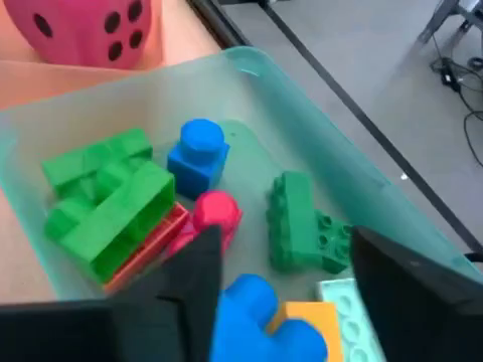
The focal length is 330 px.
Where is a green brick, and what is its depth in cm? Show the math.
Position in the image: (77, 164)
Opposite edges: (51, 184), (151, 145)
Span in pixels = √((151 − 51)² + (184 − 145)²) = 107 px
Physical span ≈ 6.1 cm
Distance = focal length × physical span / span in pixels = 330 × 6.1 / 107 = 18.8 cm
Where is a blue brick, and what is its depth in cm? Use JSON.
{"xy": [198, 154], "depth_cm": 19.2}
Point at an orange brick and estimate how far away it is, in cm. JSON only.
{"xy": [316, 312], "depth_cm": 17.7}
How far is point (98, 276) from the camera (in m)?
0.162
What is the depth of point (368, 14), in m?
2.285
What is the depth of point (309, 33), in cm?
194.8
